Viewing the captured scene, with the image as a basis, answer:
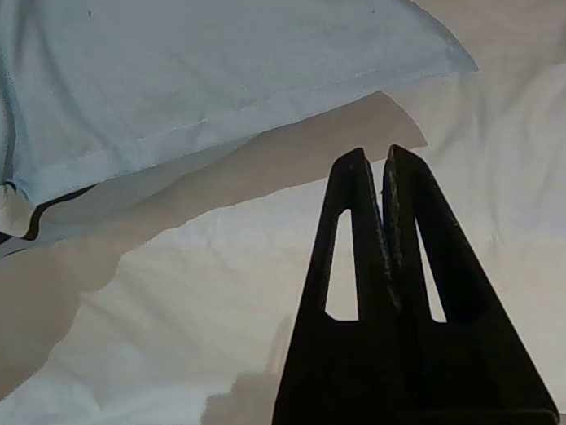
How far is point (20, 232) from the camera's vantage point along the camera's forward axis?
26.7 cm

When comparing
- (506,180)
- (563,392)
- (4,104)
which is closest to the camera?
(4,104)

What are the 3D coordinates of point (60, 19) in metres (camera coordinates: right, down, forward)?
(-0.099, -0.086, 0.243)

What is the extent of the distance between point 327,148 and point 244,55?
4.94 inches

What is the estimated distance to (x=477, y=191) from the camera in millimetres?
334

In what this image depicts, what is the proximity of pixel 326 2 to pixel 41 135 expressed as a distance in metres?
0.144

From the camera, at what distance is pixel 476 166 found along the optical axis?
13.41 inches

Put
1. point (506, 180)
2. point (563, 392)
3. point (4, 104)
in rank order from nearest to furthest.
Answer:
point (4, 104) < point (506, 180) < point (563, 392)

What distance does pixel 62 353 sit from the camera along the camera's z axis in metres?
0.462

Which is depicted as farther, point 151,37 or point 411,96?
point 411,96

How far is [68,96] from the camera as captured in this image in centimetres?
24.5

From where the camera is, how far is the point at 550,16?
1.448ft

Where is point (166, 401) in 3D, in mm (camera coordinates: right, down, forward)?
(-101, 168, 490)

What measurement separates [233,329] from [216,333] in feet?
0.050

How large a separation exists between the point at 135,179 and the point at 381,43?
141mm

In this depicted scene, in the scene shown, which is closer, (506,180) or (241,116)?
(241,116)

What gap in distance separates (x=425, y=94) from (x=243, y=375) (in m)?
0.265

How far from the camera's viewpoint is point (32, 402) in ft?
1.688

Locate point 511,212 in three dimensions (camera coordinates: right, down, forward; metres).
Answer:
(0.149, 0.000, 0.329)

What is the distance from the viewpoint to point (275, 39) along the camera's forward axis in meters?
0.246

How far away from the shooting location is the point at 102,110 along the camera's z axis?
0.810 ft

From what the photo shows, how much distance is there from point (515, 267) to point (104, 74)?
270 mm
